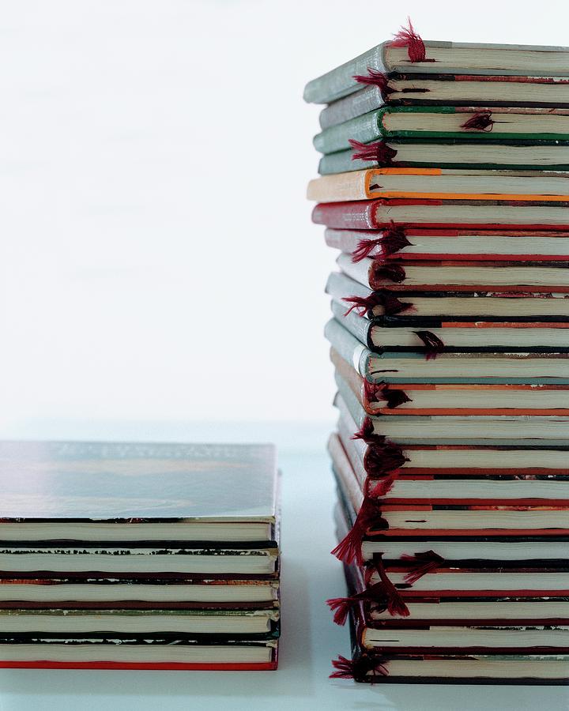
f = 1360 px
(1) If I drew a straight line from the spot at pixel (555,551) to the frayed red tassel at pixel (359,532), how long would it be in centimeters? A rough figure will do.
Solution: 15
(2) Depth to the frayed red tassel at pixel (359,532), please. (Unit: centimeters) A rough figure will do.
Solution: 99
(3) is the camera less than 70 cm away from the spot at pixel (561,86)
(Y/N)
Solution: N.
